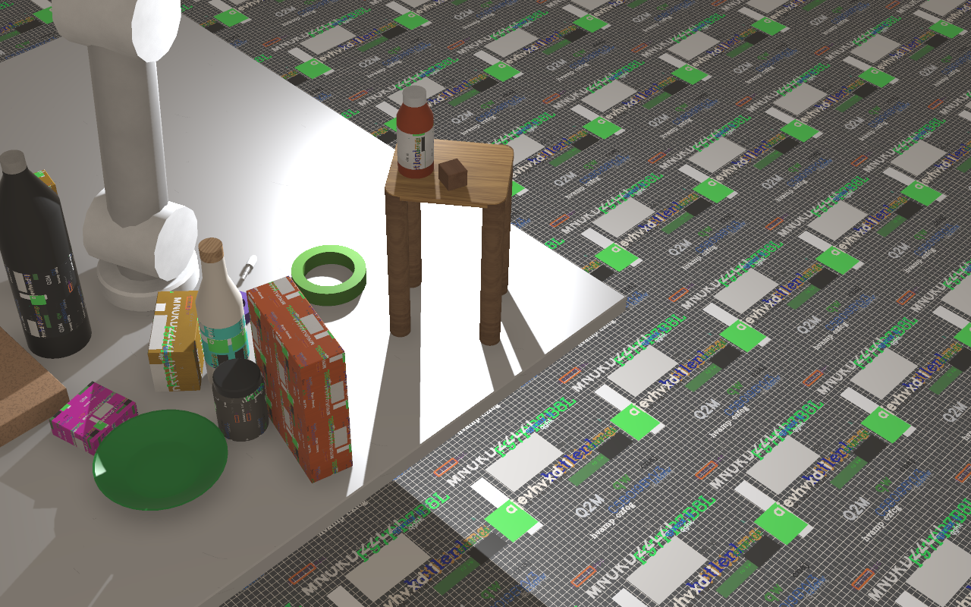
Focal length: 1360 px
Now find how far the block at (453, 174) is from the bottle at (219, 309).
~0.34 meters
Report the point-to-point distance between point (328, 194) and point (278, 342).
~0.57 meters
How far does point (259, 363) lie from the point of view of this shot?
~1.75 meters
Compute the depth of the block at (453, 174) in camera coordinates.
~1.75 meters
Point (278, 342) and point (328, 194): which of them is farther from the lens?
point (328, 194)
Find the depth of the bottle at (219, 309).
~1.74 meters
